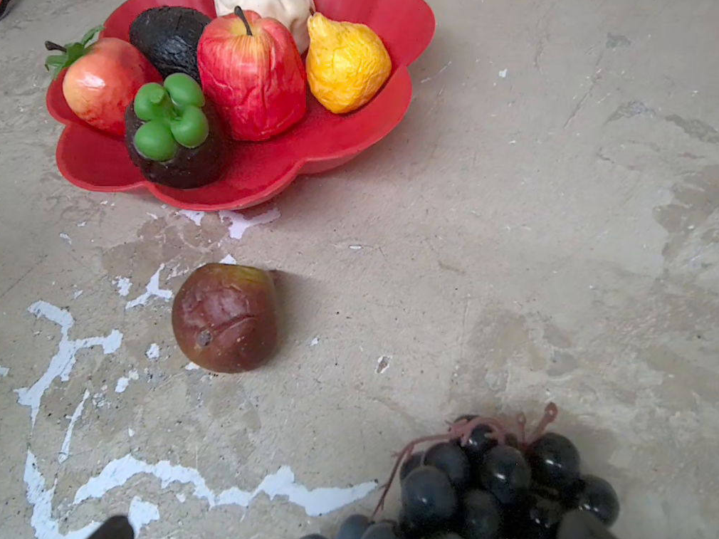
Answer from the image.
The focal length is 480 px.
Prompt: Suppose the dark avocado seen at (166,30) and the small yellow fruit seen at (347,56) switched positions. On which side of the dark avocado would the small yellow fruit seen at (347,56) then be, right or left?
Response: Left.

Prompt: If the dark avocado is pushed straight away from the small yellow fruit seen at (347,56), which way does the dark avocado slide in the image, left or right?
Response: Left.

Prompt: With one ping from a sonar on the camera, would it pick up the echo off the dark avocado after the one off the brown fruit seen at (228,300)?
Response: Yes.

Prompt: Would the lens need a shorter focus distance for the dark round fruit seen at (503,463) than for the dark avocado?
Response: Yes.

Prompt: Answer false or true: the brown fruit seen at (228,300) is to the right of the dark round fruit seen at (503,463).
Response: False.

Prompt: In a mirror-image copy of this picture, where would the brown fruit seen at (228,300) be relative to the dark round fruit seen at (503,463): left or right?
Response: Right.

